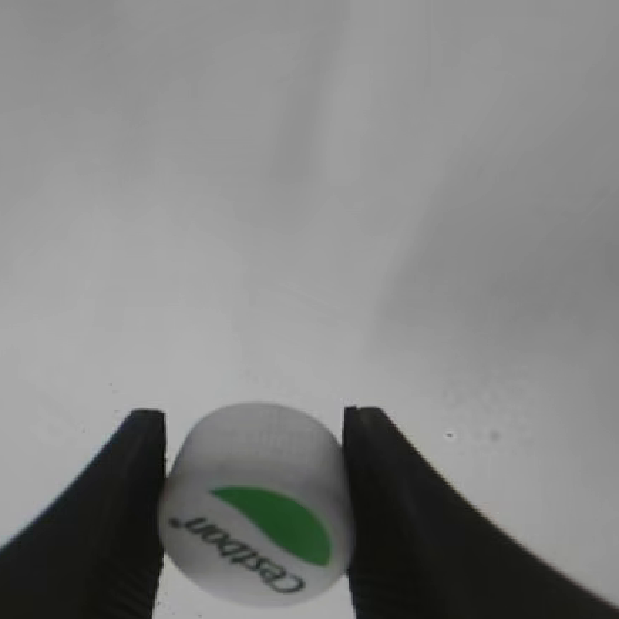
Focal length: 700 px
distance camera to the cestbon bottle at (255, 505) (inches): 3.7
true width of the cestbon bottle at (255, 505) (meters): 0.027
